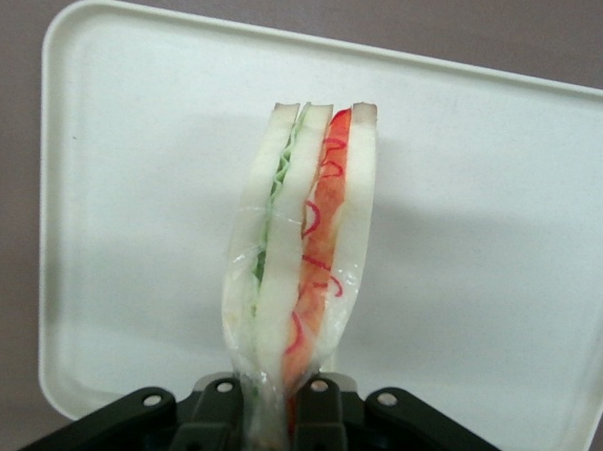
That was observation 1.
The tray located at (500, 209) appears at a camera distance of 25 cm.
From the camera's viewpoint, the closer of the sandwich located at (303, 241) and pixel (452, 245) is the sandwich located at (303, 241).
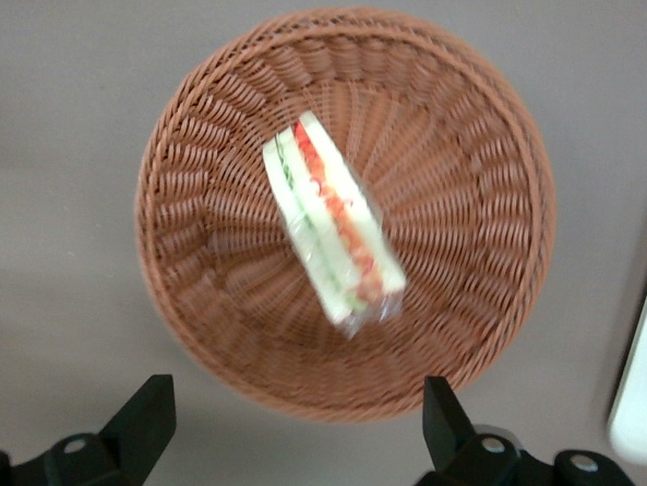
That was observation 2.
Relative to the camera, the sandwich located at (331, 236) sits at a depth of 24 cm.
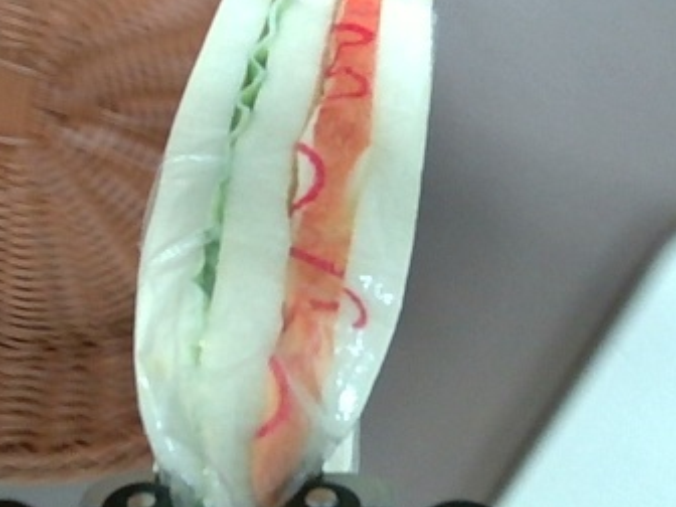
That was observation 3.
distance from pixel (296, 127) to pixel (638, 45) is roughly 21 cm
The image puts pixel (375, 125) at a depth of 15 cm.
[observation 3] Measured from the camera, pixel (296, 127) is 15 cm away.
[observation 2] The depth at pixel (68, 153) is 34 cm.
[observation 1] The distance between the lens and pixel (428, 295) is 27 cm.
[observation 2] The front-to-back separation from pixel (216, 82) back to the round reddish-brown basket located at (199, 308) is 5 cm.
